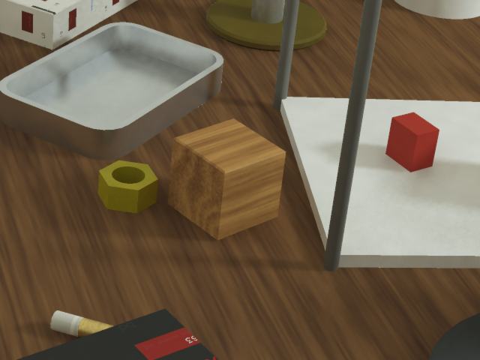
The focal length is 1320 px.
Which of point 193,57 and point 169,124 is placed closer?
point 169,124

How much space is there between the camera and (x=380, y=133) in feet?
2.98

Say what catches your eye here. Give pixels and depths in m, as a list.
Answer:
- cube (226, 178): 0.767 m
- tray (110, 90): 0.936 m

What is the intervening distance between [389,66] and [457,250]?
267 mm

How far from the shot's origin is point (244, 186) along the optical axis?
0.78 meters

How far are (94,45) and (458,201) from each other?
30.1 cm

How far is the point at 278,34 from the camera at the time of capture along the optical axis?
1035 millimetres

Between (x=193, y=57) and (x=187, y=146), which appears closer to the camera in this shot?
(x=187, y=146)

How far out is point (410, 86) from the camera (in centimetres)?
99.5

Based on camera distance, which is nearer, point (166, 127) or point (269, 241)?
point (269, 241)

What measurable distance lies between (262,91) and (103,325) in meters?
0.32

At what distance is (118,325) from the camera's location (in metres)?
0.57

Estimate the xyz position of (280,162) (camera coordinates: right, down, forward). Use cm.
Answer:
(2.5, -1.1, 79.4)

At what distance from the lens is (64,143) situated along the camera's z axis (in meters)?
0.86

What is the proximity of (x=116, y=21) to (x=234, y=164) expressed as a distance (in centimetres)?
31.2

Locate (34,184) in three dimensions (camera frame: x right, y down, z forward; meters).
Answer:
(-0.128, 0.003, 0.824)

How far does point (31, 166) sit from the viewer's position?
0.84 m

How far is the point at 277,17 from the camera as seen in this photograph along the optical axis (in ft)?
3.45
